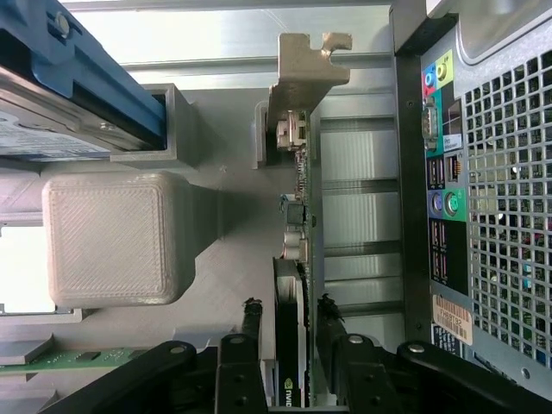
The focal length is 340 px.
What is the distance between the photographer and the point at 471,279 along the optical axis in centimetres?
16.3

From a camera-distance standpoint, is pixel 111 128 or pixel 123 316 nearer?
pixel 111 128

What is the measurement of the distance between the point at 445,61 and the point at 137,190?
0.17 metres

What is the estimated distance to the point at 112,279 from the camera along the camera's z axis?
2.70 inches

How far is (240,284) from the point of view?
8.29 inches

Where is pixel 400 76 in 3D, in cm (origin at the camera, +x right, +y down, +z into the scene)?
(7.4, -7.9, 19.8)

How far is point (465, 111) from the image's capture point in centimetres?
16.0

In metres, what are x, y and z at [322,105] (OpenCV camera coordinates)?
(0.030, -0.067, 0.214)

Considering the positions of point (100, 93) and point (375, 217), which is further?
point (375, 217)

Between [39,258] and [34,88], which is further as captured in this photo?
[39,258]

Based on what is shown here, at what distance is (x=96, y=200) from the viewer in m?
0.07

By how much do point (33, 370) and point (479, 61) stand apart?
0.875 ft

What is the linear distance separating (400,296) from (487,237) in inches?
3.24

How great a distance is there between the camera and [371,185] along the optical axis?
0.22 meters

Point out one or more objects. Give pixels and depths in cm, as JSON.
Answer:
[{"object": "gpu", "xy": [287, 354], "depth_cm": 13.6}, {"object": "perforated steel grille", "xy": [508, 216], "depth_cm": 13.6}]

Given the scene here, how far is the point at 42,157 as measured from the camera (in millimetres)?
181

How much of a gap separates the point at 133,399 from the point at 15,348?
16.4cm

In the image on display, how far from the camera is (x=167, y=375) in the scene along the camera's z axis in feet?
0.29
